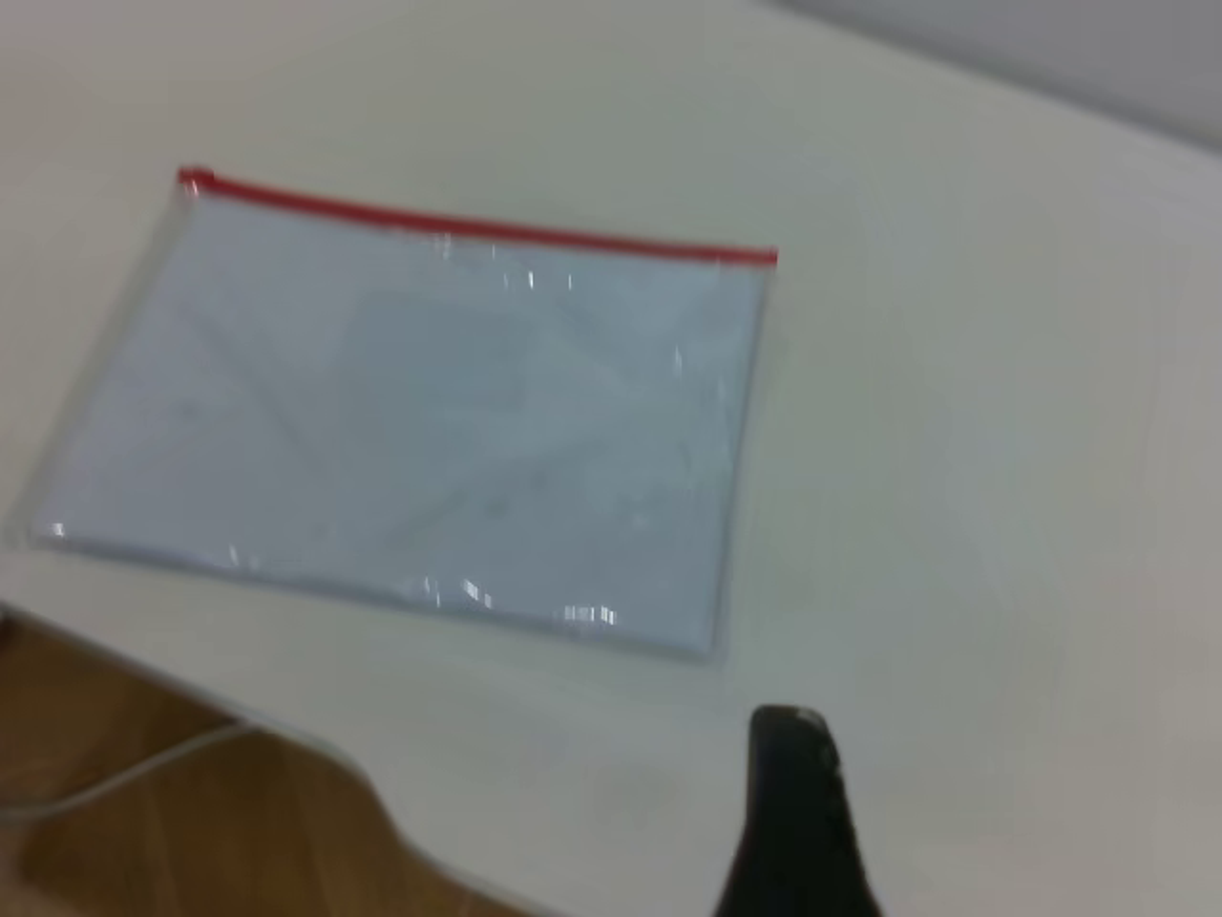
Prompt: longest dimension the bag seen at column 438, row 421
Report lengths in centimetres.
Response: Estimated 31.4 centimetres.

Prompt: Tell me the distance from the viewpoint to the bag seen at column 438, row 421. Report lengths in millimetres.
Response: Around 562 millimetres.

